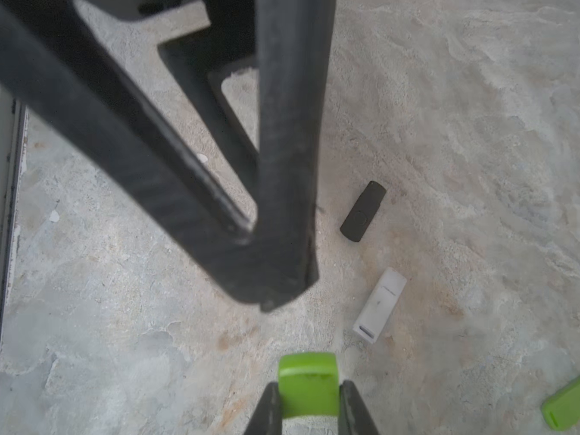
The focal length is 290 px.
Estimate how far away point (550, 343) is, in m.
0.242
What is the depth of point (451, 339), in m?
0.231
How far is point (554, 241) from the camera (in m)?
0.273
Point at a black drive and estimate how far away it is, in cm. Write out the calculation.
Location: (363, 216)
Opposite edges: (347, 238), (379, 184)
Apparent size = √((379 - 347)² + (238 - 184)²) = 63 px
Actual size ≈ 5.6 cm
Distance from the camera = focal length × actual size / apparent size = 290 × 5.6 / 63 = 25.8 cm
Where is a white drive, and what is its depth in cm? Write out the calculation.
Location: (380, 305)
Opposite edges: (362, 337), (398, 272)
Apparent size = √((398 - 362)² + (337 - 272)²) = 74 px
Actual size ≈ 5.7 cm
Distance from the camera = focal length × actual size / apparent size = 290 × 5.7 / 74 = 22.3 cm
